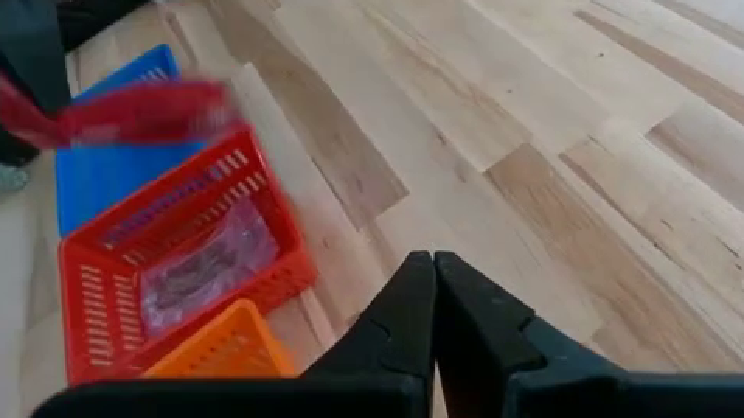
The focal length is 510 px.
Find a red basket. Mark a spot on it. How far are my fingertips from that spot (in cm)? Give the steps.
Where the fingertips would meet: pixel (439, 274), depth: about 10.9 cm
Red basket: pixel (160, 222), depth: about 35.7 cm
Forward = object depth - fingertip depth = 35.7 - 10.9 = 24.8 cm
Right of the fingertips: about -17.4 cm
Down from the fingertips: about 0.6 cm
Distance = sqrt(forward^2 + right^2 + down^2) = sqrt(24.8^2 + (-17.4)^2 + 0.6^2) = 30.3 cm
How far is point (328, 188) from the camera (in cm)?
36.4
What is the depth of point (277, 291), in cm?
30.5
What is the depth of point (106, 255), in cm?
35.4
